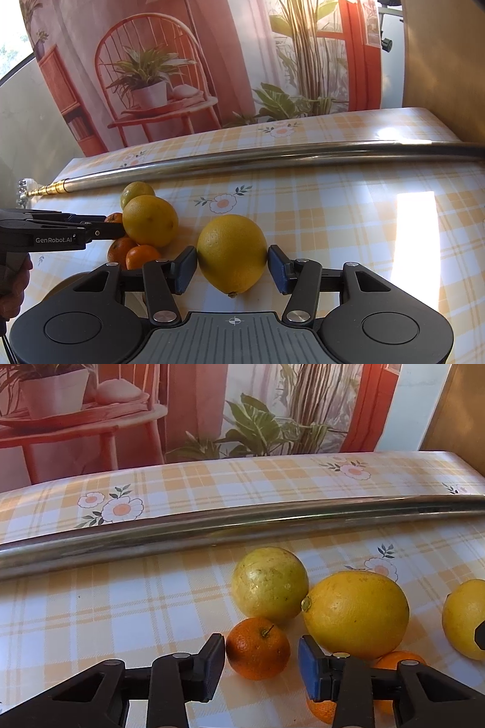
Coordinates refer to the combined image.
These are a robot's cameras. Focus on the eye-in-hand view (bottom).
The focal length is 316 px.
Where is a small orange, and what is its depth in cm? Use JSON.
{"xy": [258, 649], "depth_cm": 14.4}
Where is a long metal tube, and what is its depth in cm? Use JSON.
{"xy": [223, 529], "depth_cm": 22.6}
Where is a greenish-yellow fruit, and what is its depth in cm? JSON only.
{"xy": [269, 583], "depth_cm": 17.8}
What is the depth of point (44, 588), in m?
0.187
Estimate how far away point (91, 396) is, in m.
0.456
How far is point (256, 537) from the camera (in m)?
0.240
